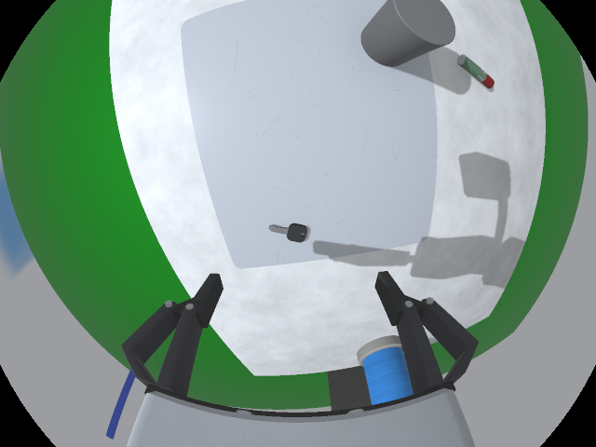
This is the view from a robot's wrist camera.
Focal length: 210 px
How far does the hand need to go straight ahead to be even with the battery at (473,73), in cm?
approx. 5.8 cm
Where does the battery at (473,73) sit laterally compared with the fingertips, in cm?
17.7 cm to the right
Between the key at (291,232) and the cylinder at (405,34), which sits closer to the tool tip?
the key
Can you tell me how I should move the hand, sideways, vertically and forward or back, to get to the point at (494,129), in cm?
23.1 cm to the right, 13.2 cm up, 7.2 cm forward
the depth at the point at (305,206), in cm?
approx. 18.6 cm
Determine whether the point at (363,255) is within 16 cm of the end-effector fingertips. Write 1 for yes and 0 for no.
1
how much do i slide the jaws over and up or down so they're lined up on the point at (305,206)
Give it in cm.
0.7 cm to the right, 2.8 cm up
